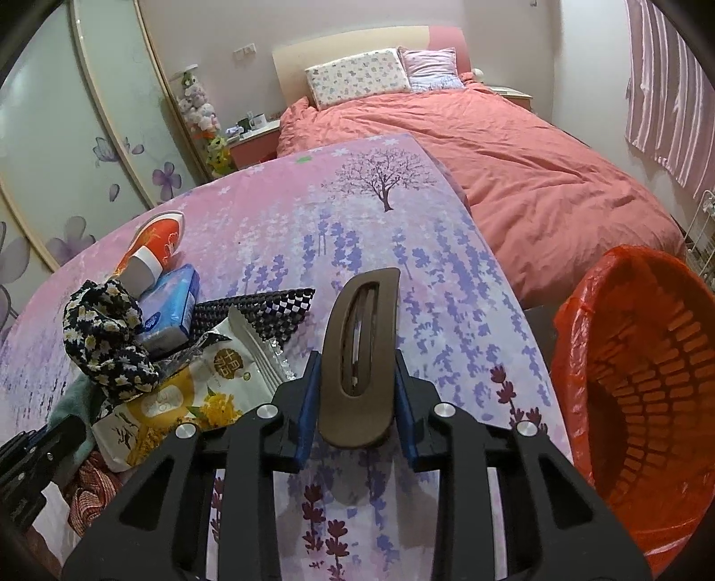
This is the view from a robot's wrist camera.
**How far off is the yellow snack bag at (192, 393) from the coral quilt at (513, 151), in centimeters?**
107.7 cm

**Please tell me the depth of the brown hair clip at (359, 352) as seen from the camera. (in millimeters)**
109 mm

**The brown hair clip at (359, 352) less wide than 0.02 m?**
nope

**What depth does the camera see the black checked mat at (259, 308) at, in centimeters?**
15.6 cm

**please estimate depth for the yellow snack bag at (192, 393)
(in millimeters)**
116 mm

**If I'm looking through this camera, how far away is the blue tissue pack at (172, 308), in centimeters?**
14.2 cm

